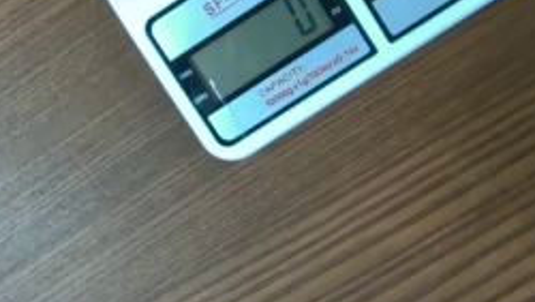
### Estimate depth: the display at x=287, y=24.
Somewhere near 10.0 in.

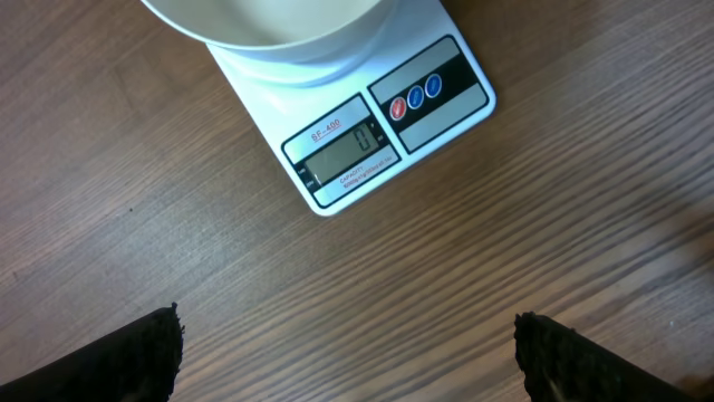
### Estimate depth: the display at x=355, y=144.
Somewhere near 10.0 in.

